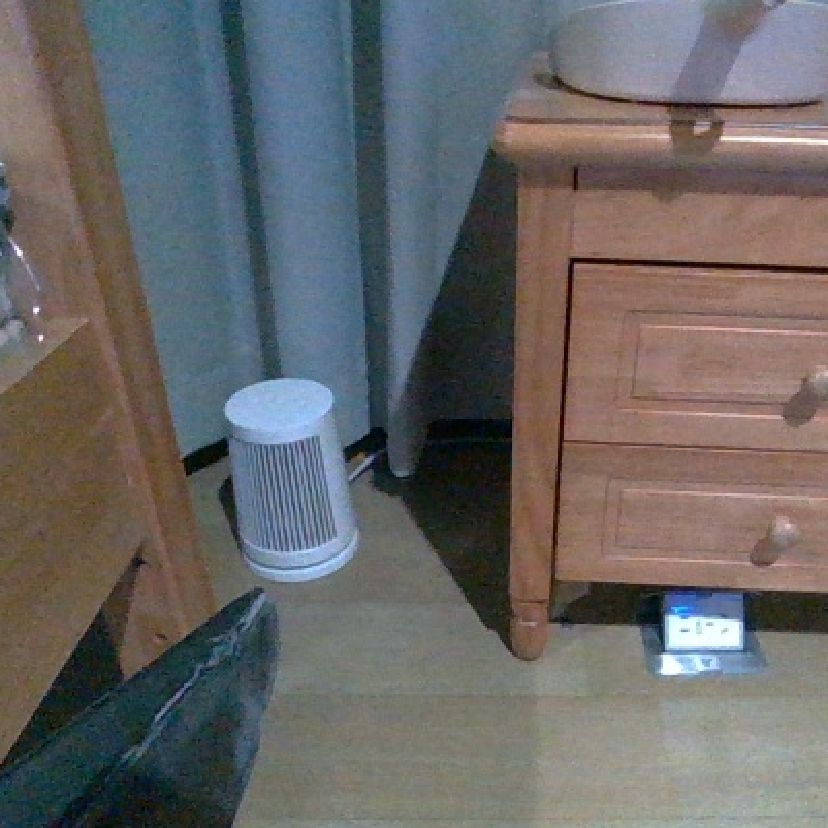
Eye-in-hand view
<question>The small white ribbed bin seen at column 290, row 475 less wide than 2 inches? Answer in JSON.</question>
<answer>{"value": false}</answer>
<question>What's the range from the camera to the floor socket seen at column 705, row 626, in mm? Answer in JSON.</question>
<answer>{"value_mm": 788}</answer>
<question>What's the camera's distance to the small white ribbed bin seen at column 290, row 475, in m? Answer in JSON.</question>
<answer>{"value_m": 0.832}</answer>
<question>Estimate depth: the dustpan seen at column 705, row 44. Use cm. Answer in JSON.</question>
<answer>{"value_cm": 53.6}</answer>
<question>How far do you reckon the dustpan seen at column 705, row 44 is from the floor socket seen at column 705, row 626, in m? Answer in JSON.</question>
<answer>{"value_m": 0.504}</answer>
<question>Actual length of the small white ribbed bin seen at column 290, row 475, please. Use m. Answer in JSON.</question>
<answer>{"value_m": 0.220}</answer>
